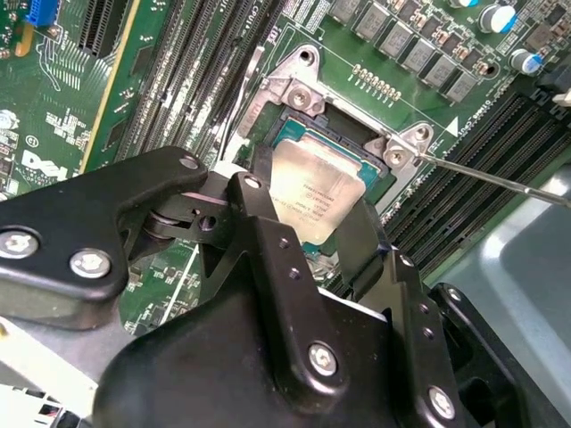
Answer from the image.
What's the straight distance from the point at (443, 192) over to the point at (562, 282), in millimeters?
56 millimeters

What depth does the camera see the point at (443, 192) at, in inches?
6.2 inches

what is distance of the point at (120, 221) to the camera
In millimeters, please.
77 millimeters

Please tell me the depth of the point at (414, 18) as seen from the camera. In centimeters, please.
12.1 centimeters

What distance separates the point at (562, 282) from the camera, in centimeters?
13.6 centimeters

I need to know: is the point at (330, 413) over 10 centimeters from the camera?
No

